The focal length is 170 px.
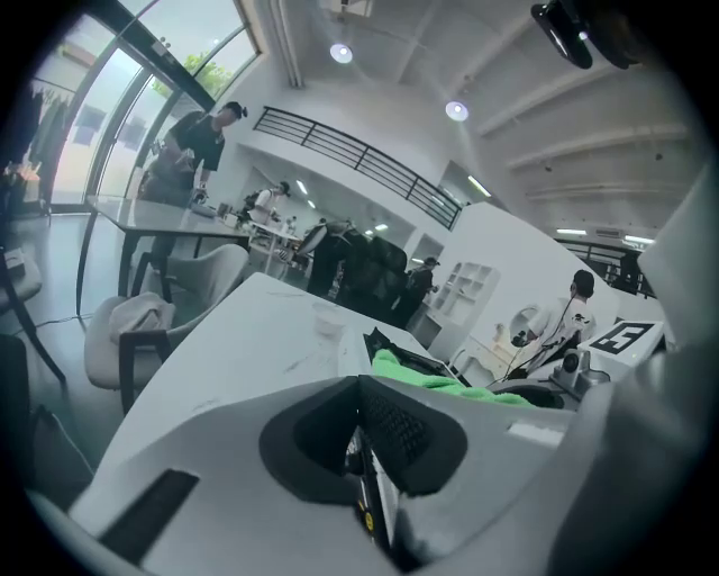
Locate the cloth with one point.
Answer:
(443, 388)

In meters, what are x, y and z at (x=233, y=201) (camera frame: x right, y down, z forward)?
(-3.788, -2.669, 4.111)

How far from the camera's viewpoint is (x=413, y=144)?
3.622 m

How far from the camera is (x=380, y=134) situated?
3.476 m

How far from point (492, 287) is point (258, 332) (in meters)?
3.258

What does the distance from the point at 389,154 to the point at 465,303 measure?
13.071ft

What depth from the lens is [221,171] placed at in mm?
3027

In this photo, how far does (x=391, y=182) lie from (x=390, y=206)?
629 mm

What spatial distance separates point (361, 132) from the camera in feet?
11.194

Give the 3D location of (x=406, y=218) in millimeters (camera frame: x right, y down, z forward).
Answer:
(1206, -1794, 4003)

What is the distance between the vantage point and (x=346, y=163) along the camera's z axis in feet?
11.654

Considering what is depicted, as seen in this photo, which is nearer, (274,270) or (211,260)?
(211,260)

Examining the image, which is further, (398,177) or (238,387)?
(398,177)

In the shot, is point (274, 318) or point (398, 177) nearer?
point (274, 318)

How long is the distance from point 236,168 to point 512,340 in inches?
275.96

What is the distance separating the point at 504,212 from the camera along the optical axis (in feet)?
8.569

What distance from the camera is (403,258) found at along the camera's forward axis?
1.250m

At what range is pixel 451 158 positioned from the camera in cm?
376.4
